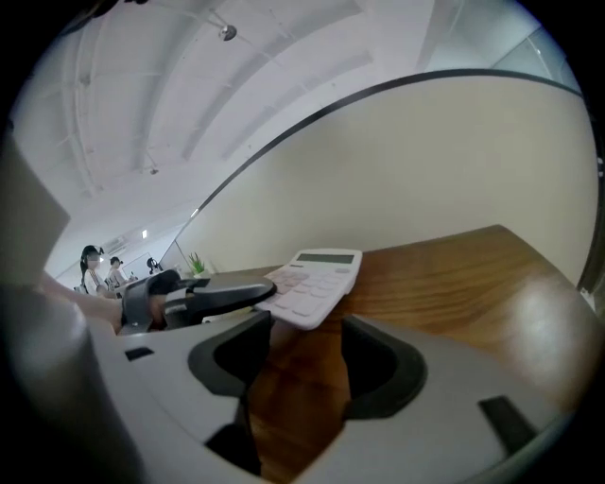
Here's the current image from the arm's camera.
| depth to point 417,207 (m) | 0.19 |
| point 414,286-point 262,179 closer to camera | point 414,286 |
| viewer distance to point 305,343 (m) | 0.14 |
